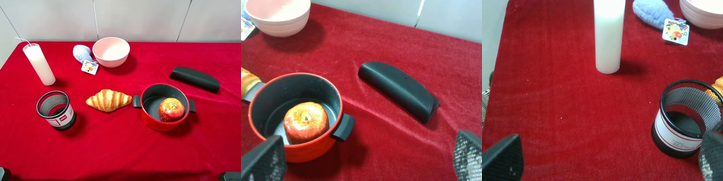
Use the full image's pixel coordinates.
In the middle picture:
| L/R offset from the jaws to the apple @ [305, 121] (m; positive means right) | -0.09 |
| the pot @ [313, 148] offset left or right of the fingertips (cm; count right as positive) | -8 |
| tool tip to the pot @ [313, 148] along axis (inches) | 7 |
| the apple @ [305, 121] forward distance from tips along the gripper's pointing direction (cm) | 21 |
